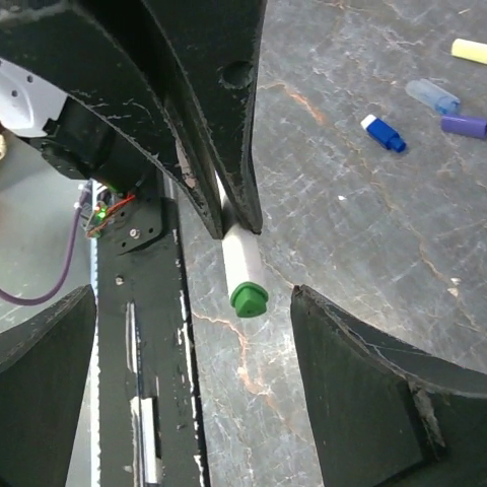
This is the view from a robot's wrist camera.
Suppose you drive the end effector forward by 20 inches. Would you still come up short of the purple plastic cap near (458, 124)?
No

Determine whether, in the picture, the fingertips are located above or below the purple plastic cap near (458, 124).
In the picture, the fingertips are below the purple plastic cap near (458, 124).

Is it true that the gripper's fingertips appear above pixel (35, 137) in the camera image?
No.

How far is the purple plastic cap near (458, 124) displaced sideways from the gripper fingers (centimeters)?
18.6 centimeters right or so.

